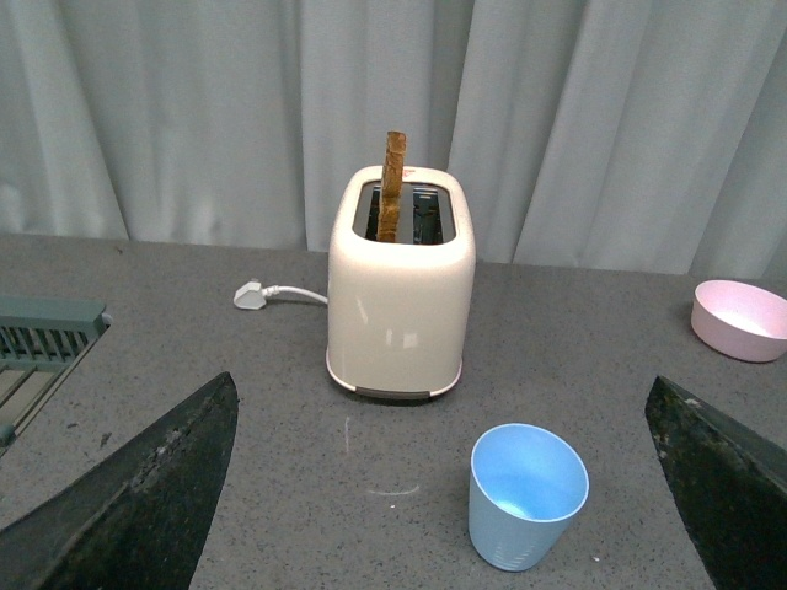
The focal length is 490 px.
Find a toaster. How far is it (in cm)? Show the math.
Position in the image: (397, 294)
Edge pixels: (329, 280), (471, 285)
Apparent size = √((471 − 329)² + (285 − 280)²) = 142 px
Physical size ≈ 12.3 cm
Distance = focal length × physical size ÷ apparent size = 490 × 12.3 ÷ 142 = 42.4 cm
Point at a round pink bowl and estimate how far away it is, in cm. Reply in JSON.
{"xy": [733, 332], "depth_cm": 55.1}
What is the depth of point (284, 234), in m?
0.73
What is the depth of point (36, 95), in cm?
61.0
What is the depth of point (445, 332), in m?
0.43
